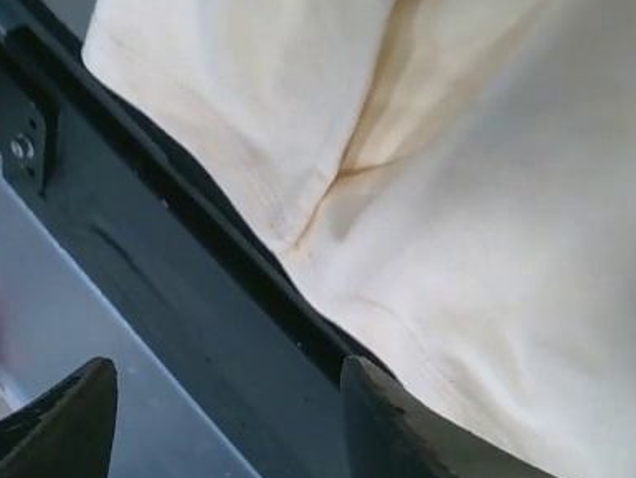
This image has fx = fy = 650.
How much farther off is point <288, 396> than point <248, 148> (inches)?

3.0

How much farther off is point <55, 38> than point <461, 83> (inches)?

5.0

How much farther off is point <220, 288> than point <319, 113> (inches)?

4.0

